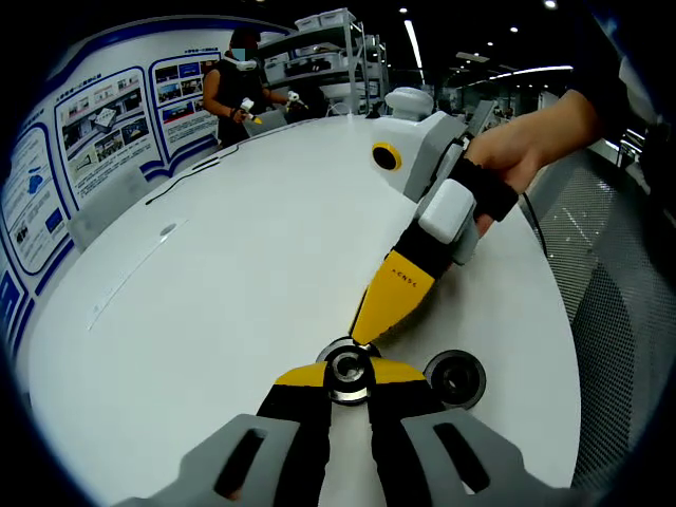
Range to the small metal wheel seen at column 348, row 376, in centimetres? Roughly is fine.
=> about 11 centimetres
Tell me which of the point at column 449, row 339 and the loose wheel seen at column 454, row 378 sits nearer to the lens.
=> the loose wheel seen at column 454, row 378
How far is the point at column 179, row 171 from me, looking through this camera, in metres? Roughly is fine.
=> about 1.63 metres
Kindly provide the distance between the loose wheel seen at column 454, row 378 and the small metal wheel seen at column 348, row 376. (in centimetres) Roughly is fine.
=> about 6 centimetres
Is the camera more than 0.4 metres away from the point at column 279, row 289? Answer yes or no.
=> no
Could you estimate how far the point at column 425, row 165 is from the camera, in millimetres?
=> about 146 millimetres
